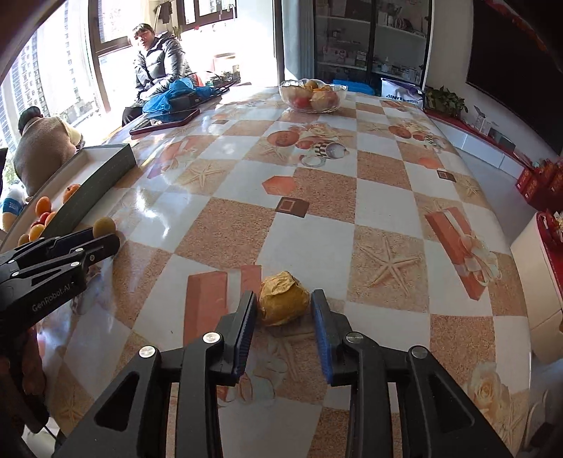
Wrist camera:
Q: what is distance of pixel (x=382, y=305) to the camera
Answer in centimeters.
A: 12.3 cm
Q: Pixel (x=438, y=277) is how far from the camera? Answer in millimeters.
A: 132 mm
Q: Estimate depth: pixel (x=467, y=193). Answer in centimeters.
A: 18.8 cm
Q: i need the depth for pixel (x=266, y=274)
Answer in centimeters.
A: 14.0 cm
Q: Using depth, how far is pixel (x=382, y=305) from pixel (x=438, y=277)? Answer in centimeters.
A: 5.6 cm
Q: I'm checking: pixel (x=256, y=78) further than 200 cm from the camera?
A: no
